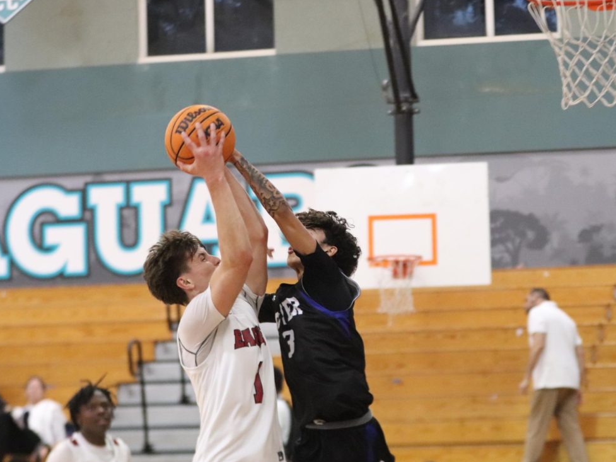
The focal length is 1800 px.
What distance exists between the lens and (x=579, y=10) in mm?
12661

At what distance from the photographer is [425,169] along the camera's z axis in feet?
46.3

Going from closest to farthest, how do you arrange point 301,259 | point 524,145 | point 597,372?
point 301,259 < point 597,372 < point 524,145

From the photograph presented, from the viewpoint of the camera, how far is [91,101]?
22535 mm

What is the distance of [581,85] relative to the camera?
19660mm

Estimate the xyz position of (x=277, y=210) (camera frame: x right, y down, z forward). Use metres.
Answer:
(-0.12, -0.08, 7.00)

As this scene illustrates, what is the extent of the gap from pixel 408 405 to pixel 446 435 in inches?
30.4

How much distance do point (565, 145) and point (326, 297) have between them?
14354mm

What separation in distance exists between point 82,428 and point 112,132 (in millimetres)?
11966

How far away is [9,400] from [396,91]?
23.2 ft

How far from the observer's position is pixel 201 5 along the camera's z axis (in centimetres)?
2256

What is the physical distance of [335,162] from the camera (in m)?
21.7

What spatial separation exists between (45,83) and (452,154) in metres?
5.33

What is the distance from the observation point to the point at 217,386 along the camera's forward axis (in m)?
6.76

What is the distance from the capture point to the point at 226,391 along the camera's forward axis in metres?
6.71

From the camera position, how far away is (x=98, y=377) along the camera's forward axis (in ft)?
63.6

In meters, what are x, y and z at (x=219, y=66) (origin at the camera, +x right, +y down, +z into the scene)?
(-1.10, -2.03, 22.21)

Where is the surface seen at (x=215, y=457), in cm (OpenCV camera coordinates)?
(-34, 84, 666)

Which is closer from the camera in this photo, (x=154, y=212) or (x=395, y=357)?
(x=395, y=357)

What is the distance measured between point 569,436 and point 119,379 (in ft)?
18.3

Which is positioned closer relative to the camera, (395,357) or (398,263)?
(398,263)

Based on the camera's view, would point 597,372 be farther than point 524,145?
No

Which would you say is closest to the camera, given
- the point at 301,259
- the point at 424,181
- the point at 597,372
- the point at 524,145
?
the point at 301,259
